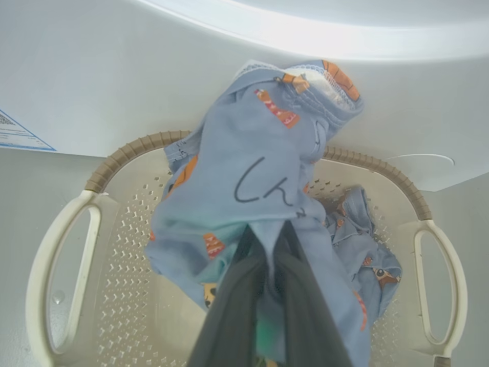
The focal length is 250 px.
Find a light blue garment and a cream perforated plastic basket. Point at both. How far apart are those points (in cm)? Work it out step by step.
Light blue garment: pixel (369, 260), depth ≈ 23.7 cm
Cream perforated plastic basket: pixel (134, 320), depth ≈ 23.1 cm
Difference across the image ≈ 22.6 cm
Depth difference = 23.7 - 23.1 = 0.6 cm
Total distance = √(difference across the image² + depth difference²) = √(22.6² + 0.6²) = 22.6 cm
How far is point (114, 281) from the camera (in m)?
0.21
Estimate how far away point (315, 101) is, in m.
0.13
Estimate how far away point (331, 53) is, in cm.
14.8
